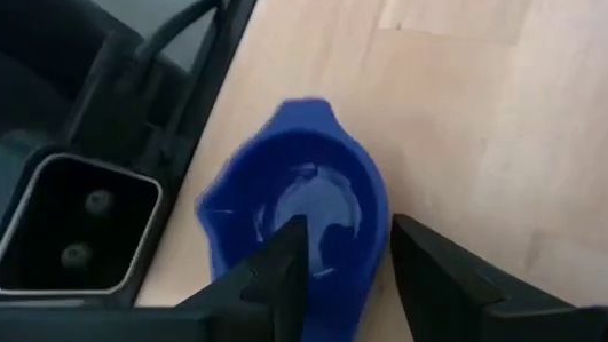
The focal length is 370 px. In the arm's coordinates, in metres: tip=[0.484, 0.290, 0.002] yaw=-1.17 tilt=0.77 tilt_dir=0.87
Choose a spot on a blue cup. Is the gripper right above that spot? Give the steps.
Blue cup: at (298, 208)
Going straight down, the gripper lands at: (352, 225)
Error right in the image ~ -0.013 m
Error up in the image ~ 0.005 m
Image right, in the arm's axes = (cos(yaw), sin(yaw)) = (cos(-1.17), sin(-1.17)) = (0.390, -0.921)
Image up, in the arm's axes = (-sin(yaw), cos(yaw)) = (0.921, 0.390)
Move = error right * image right + error up * image up = -0.013 * (0.390, -0.921) + 0.005 * (0.921, 0.390) = (0.000, 0.014) m
Target = tip + move = (0.484, 0.290) + (0.000, 0.014) = (0.484, 0.304) m
Distance to move = sqrt(0.000**2 + 0.014**2) = 0.014 m
Lined up (within 0.02 m)? 0.014 < 0.02, so yes
